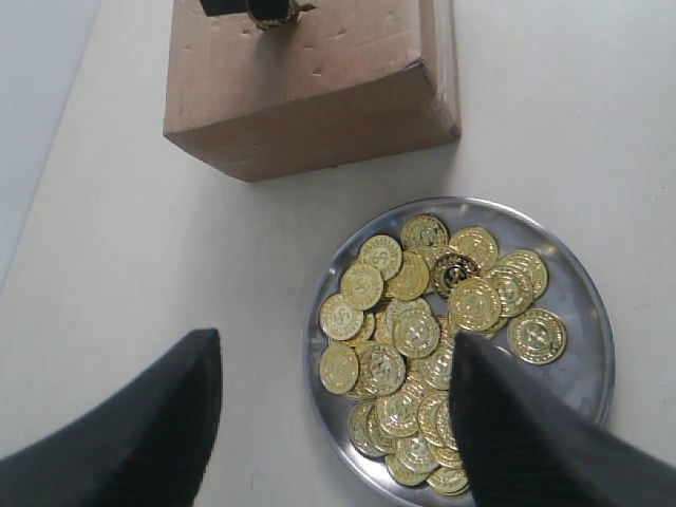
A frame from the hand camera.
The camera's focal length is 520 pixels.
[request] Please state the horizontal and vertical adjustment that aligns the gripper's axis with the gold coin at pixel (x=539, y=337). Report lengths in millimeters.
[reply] 124mm to the right and 104mm down
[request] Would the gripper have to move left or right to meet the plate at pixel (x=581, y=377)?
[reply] right
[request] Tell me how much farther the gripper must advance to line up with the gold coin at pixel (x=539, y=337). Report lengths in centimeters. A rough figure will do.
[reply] about 18cm
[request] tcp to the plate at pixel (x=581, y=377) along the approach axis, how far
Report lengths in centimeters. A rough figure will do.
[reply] about 16cm
